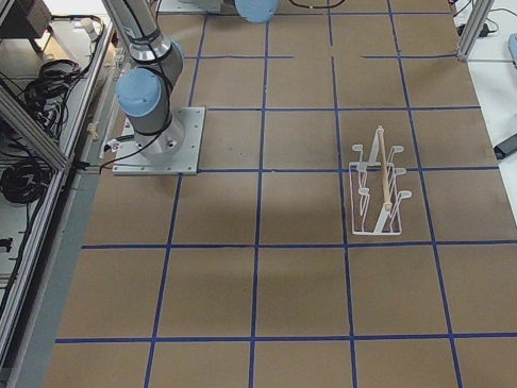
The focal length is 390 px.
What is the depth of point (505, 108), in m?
1.389
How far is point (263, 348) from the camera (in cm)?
93.3
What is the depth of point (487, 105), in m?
1.394
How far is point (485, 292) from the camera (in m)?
0.993
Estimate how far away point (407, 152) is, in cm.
120.4
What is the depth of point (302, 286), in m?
1.006
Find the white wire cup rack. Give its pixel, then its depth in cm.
(376, 201), 111.2 cm
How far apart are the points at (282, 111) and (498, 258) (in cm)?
77.5
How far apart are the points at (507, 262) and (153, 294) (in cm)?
92.3
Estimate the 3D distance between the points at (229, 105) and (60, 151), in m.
1.169
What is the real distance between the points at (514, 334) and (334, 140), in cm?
70.6
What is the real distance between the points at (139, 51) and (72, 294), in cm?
66.0
